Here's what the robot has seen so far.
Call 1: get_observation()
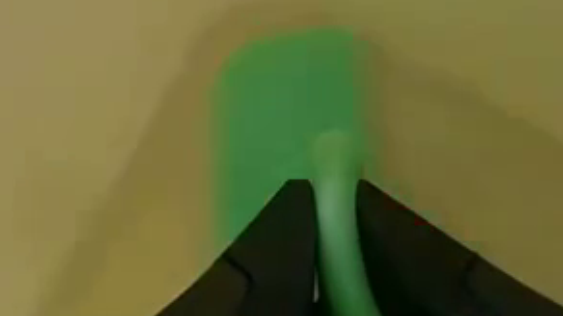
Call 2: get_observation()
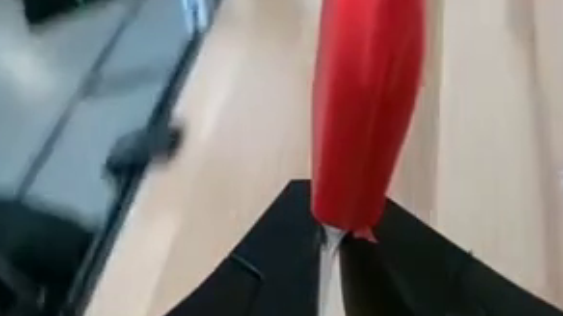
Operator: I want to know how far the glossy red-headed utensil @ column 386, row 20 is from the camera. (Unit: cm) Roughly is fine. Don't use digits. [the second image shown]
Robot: Seven centimetres.
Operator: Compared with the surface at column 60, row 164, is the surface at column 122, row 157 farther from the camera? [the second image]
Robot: No.
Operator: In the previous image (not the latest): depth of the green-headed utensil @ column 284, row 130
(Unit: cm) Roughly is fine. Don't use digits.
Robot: Thirteen centimetres.
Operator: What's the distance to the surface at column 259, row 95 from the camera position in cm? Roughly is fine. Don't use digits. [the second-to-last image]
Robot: Fourteen centimetres.
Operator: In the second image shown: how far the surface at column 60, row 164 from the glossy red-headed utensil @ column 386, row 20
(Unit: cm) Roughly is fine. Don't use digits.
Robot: Two hundred twenty-nine centimetres.
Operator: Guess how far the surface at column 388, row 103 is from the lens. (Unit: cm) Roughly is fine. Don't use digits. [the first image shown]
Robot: Thirteen centimetres.
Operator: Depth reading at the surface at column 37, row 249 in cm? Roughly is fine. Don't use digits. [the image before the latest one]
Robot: Fifteen centimetres.
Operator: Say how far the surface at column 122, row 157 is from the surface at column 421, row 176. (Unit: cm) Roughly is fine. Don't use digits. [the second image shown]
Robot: Twenty centimetres.
